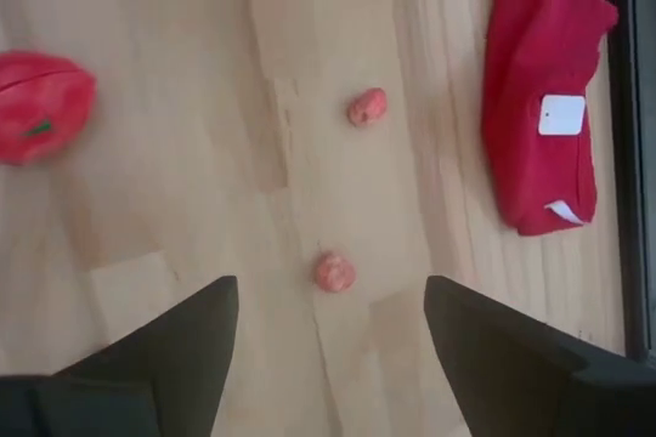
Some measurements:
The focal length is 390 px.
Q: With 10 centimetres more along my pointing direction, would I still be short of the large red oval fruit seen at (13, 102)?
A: no
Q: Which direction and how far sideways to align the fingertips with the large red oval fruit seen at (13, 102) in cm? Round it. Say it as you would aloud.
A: thirteen centimetres to the left
